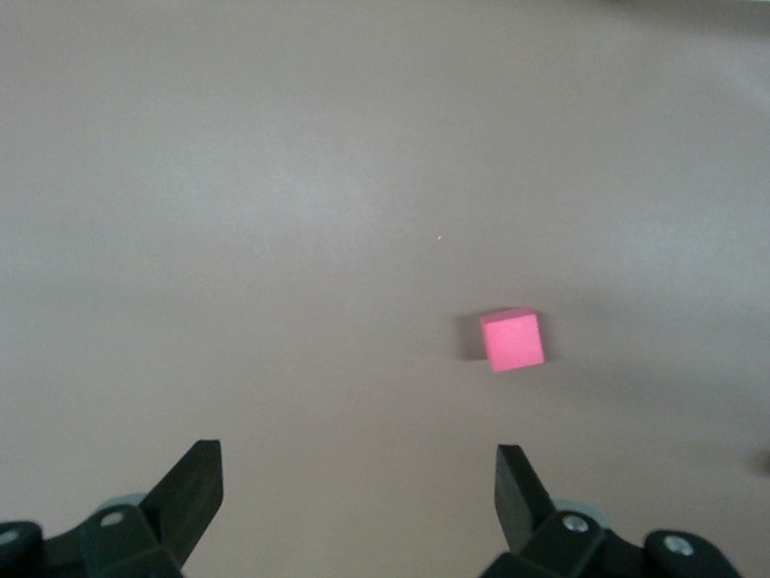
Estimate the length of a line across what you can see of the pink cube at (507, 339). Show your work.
True size ≈ 6.3 cm
Endpoints: (484, 344), (539, 334)
Size in the image = √((539 − 484)² + (344 − 334)²) = 56 px
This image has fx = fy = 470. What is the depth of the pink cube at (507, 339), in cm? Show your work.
Distance from the camera = focal length × true size ÷ size in the image = 470 × 6.3 ÷ 56 = 52.9 cm
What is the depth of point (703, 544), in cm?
9.6
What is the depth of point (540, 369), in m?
0.603
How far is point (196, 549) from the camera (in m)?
0.683
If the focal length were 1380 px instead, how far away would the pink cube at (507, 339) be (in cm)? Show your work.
Distance from the camera = focal length × true size ÷ size in the image = 1380 × 6.3 ÷ 56 = 155.2 cm
